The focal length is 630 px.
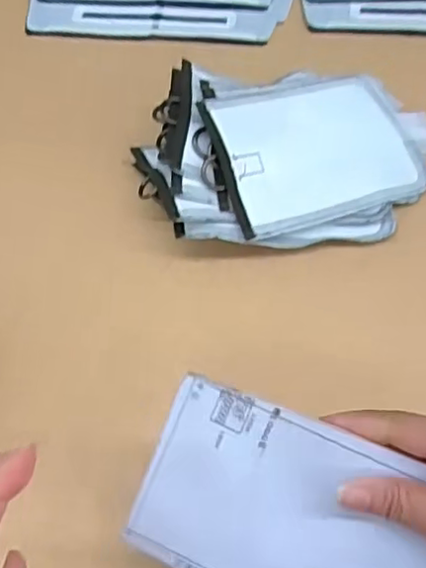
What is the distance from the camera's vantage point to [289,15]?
67.5 cm

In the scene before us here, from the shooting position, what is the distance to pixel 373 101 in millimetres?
567

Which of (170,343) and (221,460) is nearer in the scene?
(221,460)

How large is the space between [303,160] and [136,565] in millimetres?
333

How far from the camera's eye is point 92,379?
46.1cm

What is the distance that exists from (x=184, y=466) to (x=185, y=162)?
25.3 cm

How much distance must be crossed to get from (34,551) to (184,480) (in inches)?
4.53

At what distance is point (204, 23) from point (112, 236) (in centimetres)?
29.0

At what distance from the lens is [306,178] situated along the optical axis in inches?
20.38

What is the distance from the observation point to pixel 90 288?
498mm

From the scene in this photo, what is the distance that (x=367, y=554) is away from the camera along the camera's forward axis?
1.077ft

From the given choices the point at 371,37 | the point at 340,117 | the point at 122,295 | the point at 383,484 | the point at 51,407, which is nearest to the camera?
the point at 383,484

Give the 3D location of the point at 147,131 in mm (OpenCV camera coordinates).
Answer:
(-60, -139, 579)

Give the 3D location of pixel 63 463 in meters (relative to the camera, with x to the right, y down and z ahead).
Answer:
(-0.102, 0.123, 0.424)

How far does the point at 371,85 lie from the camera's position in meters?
0.578

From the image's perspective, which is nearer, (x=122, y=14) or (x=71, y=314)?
(x=71, y=314)

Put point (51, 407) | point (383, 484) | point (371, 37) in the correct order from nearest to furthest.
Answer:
point (383, 484), point (51, 407), point (371, 37)

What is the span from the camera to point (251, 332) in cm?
49.2

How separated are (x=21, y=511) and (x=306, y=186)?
1.060 feet

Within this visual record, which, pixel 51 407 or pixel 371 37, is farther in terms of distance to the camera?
pixel 371 37

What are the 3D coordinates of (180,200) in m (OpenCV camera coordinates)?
(-0.026, -0.065, 0.496)

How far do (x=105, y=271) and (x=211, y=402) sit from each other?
199 mm

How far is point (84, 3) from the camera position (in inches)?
27.53
